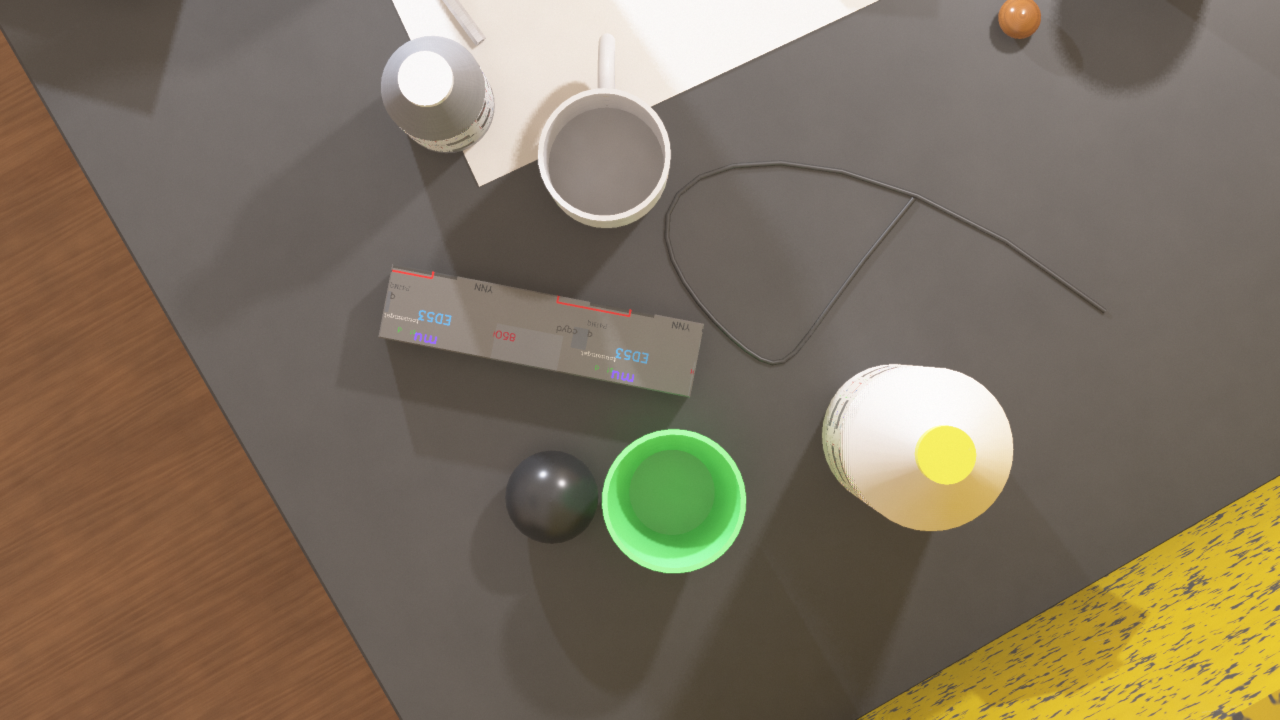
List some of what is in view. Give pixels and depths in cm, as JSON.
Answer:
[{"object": "cup", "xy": [674, 501], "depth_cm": 177.3}]

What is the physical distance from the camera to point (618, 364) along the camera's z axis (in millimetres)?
1733

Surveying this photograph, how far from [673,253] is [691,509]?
6.23 inches

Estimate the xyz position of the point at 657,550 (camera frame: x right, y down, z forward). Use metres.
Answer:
(0.010, 0.114, 1.717)

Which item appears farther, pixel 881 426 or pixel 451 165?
pixel 451 165

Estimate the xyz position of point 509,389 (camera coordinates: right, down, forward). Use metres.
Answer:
(-0.081, 0.018, 1.776)

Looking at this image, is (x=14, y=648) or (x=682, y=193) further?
(x=14, y=648)

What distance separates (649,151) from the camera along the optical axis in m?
1.77

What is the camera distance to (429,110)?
63.65 inches

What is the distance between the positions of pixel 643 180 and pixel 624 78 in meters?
0.06

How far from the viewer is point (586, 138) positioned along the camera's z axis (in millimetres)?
1770

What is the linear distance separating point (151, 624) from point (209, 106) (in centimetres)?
76.9

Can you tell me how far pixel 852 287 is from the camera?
1.78 meters

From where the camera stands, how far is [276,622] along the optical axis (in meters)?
2.43

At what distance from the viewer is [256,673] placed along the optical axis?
2427 mm

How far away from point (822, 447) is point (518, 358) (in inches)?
7.83

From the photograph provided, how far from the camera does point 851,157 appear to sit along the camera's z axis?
177.5cm

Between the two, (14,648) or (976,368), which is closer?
(976,368)
